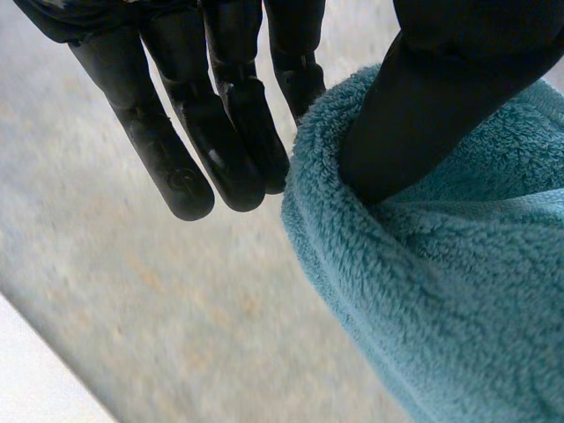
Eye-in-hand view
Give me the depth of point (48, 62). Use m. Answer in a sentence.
Seen from the camera, point (48, 62) lies at a depth of 0.795 m.

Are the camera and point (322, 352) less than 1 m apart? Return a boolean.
true

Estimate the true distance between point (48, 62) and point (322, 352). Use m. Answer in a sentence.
Point (322, 352) lies at a distance from point (48, 62) of about 0.886 m.

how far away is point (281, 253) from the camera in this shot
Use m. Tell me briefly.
Along the camera's viewing axis, point (281, 253) is 0.707 m out.

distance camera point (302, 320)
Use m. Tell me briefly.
The distance between the lens and point (302, 320) is 0.681 m.

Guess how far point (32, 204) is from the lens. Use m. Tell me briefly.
Point (32, 204) sits 0.730 m from the camera.

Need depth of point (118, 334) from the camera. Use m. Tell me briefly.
The depth at point (118, 334) is 0.677 m.

